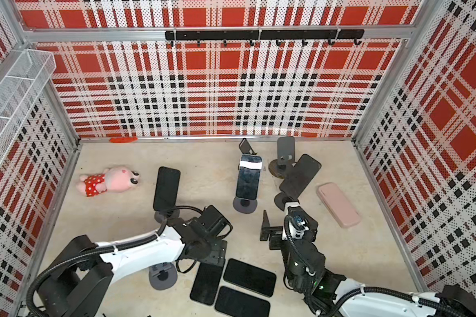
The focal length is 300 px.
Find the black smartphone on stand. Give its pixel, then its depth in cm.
(253, 309), 81.9 cm
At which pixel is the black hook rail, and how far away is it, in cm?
(277, 35), 89.5 cm
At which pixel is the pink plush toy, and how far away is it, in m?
(116, 178), 1.001 m
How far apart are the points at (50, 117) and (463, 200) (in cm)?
130.6
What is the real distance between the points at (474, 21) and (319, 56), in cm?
38.6
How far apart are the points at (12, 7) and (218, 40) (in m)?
0.598
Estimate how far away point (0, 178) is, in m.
0.832
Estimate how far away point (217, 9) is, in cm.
87.4
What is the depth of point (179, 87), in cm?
110.5
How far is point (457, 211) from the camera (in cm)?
79.0
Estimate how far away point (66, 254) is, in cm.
47.3
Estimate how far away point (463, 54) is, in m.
0.767
